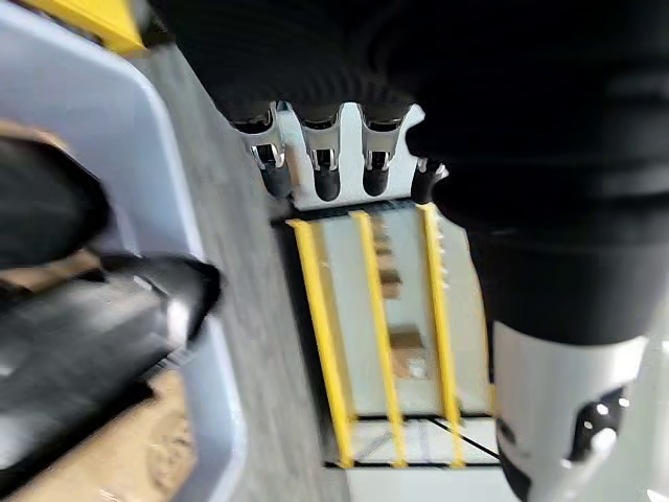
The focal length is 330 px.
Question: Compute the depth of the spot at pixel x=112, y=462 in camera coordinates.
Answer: The range from the camera to the spot at pixel x=112, y=462 is 33 centimeters.

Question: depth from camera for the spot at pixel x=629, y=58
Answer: The scene depth at the spot at pixel x=629, y=58 is 5 centimeters.

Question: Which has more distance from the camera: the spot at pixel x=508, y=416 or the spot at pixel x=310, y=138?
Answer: Between the spot at pixel x=310, y=138 and the spot at pixel x=508, y=416, the greater distance from the camera belongs to the spot at pixel x=310, y=138.

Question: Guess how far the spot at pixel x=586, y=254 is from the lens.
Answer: The spot at pixel x=586, y=254 sits 6 centimeters from the camera.

